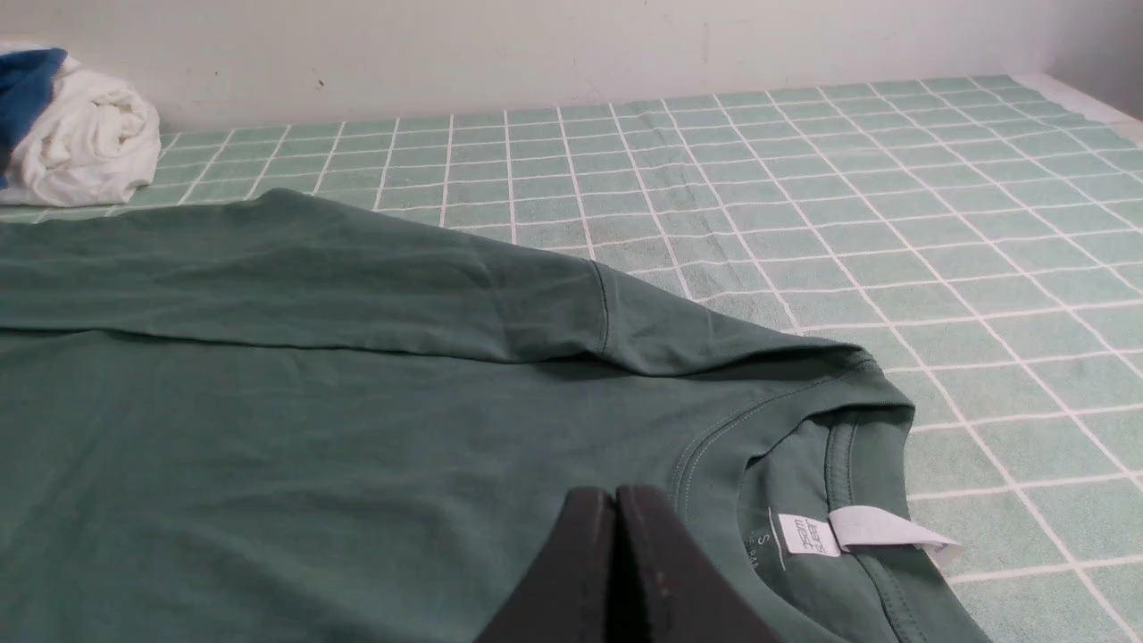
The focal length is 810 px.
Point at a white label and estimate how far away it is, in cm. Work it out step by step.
Location: (807, 534)
Edges: (782, 533), (833, 537)
Apparent size = √((833 − 782)² + (537 − 533)²) = 51 px
Actual size ≈ 1.9 cm
Distance = focal length × actual size / apparent size = 810 × 1.9 / 51 = 30.2 cm
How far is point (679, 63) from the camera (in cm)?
77.8
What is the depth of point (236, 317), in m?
0.462
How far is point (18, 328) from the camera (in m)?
0.458
